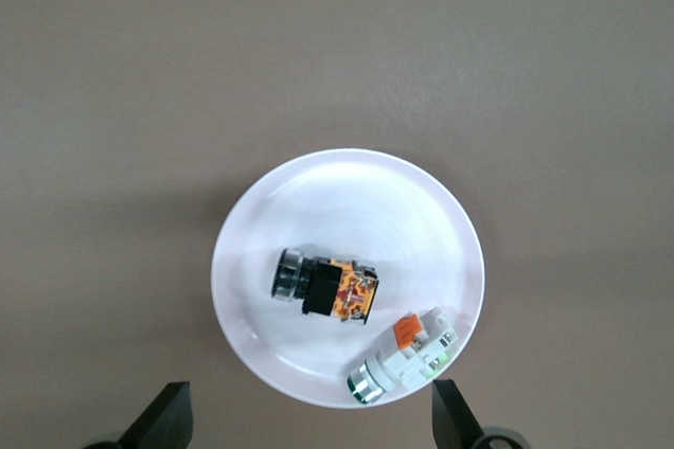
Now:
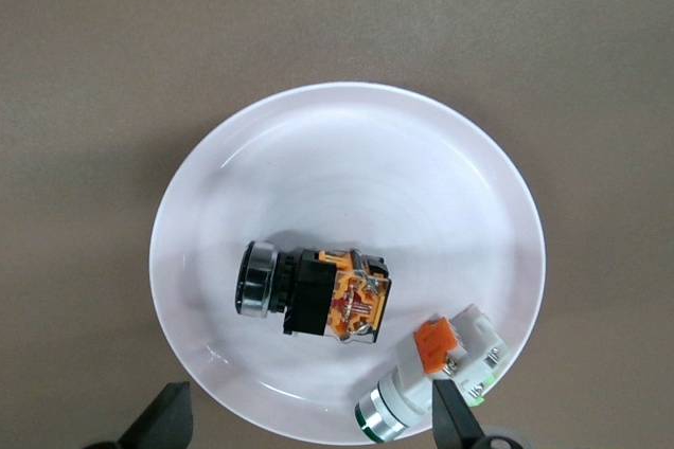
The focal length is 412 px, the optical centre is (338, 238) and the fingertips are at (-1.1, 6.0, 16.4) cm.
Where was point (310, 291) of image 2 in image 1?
[323, 285]
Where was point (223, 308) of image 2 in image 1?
[260, 295]
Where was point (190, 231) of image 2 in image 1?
[242, 240]
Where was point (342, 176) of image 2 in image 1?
[349, 209]
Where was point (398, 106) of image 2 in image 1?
[390, 166]
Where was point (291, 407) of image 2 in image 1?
[301, 377]
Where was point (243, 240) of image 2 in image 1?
[279, 248]
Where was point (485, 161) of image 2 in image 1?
[448, 207]
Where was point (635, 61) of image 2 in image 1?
[546, 148]
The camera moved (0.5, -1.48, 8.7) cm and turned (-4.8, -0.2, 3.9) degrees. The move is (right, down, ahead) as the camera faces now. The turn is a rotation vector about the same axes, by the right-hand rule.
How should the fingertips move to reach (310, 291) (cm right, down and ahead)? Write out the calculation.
Same point in image 1: (323, 285)
Lens distortion: small
With the camera's turn undone = (323, 285) rotated by (4.8, 0.2, -3.9) degrees = (327, 251)
Shift in y = 251 − 291 = -40 px
Pixels from centre = 251 − 238 = 13 px
Depth = (focal length × move down − pixels from centre × move ahead) / shift = (412 × (-1.48) − 13 × 8.7) / (-40) = (-609.76 − 113.1) / (-40) = -722.86 / (-40) = 18.1 cm
Right of the camera = (x − centre x) × depth / focal length = (310 − 338) × 18.1 / 412 = -1.2 cm
Down from the camera = (y − centre y) × depth / focal length = (291 − 238) × 18.1 / 412 = 2.3 cm
Offset = (right, down, depth) − fingertips = (-1.2, 2.3, 18.1) − (-1.1, 6.0, 16.4) = (-0.1, -3.7, 1.7) cm
Between the fingers? no
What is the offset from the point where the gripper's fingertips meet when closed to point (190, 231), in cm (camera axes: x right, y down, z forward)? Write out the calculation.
Same point in image 1: (242, 240)
Lens distortion: small
With the camera's turn undone = (242, 240) rotated by (4.8, 0.2, -3.9) degrees = (242, 212)
Shift in x = 242 − 190 = 52 px
Pixels from centre = 242 − 338 = -96 px
Depth = (focal length × move right − pixels from centre × move ahead) / shift = (412 × 0.5 − (-96) × 8.7) / 52 = (206 − (-835.2)) / 52 = 1041.2 / 52 = 20.0 cm
Right of the camera = (x − centre x) × depth / focal length = (190 − 338) × 20.0 / 412 = -7.2 cm
Down from the camera = (y − centre y) × depth / focal length = (231 − 238) × 20.0 / 412 = -0.3 cm
Offset = (right, down, depth) − fingertips = (-7.2, -0.3, 20.0) − (-1.1, 6.0, 16.4) = (-6.1, -6.3, 3.6) cm
Between the fingers? no
